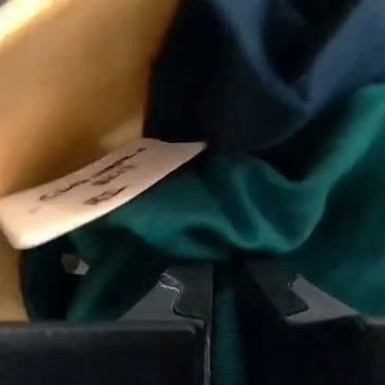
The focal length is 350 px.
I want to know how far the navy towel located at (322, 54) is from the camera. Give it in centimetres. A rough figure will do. 8 centimeters
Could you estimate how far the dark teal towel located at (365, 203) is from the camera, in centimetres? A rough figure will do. 10 centimeters
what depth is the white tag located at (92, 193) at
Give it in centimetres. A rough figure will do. 9 centimeters
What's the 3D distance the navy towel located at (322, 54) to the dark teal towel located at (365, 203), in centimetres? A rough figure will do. 4 centimeters
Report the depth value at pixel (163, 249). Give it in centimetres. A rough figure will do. 9 centimeters
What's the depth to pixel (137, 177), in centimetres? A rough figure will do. 9 centimeters
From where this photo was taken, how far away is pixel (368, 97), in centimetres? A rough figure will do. 9 centimeters
